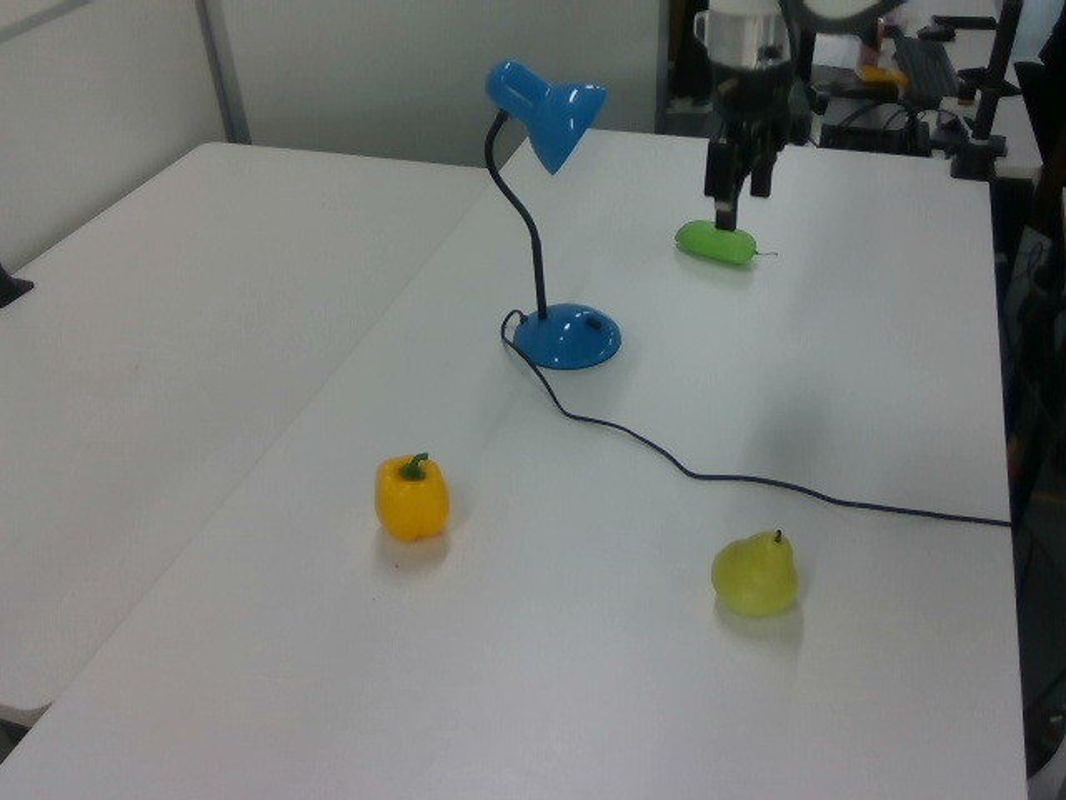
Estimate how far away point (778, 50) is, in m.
0.960
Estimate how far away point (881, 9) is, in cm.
83.1
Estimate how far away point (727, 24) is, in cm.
95.4
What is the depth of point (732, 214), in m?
1.050
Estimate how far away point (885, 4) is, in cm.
82.8
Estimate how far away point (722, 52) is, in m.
0.974
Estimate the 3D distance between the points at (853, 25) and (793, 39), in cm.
12.5
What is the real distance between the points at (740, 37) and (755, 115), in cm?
8.0
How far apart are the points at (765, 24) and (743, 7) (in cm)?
2.5
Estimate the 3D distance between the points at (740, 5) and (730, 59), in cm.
5.0
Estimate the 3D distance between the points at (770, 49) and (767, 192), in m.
0.196
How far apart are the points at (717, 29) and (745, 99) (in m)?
0.072
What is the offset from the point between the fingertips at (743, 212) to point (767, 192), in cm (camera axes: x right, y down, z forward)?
3.0, -2.6, 2.0
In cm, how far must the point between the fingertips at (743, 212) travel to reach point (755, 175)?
5.0
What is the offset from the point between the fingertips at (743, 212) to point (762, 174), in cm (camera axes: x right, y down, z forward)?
2.3, -4.4, 1.2
